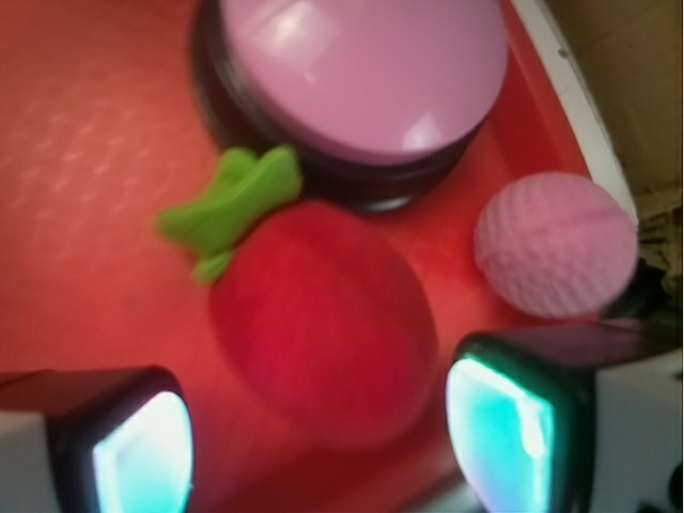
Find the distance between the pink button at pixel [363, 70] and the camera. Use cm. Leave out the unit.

7.7

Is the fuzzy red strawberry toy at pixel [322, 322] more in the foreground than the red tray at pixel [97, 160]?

yes

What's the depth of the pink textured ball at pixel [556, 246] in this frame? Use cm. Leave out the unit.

8.3

